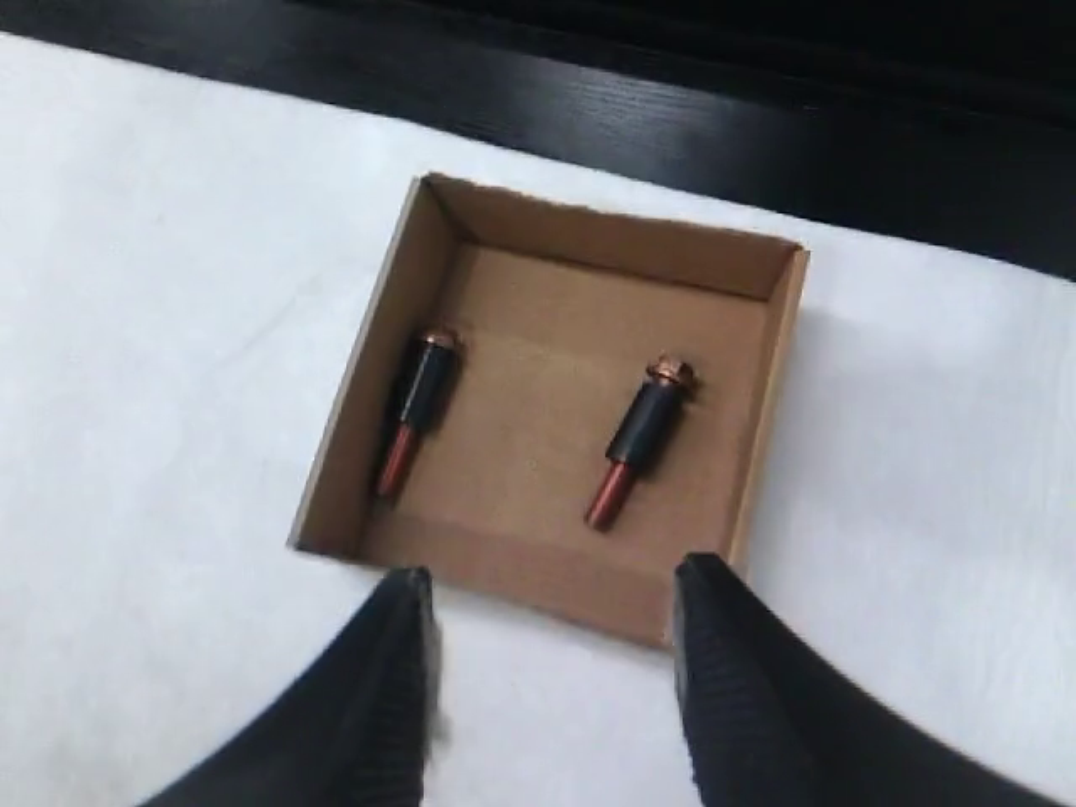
- Can you tell how far the cardboard box is from the camera in cm? Answer in a sentence.
- That's 35.9 centimetres.
- Can I get the width of the cardboard box in cm? Tell me briefly.
- Something like 15.4 centimetres.
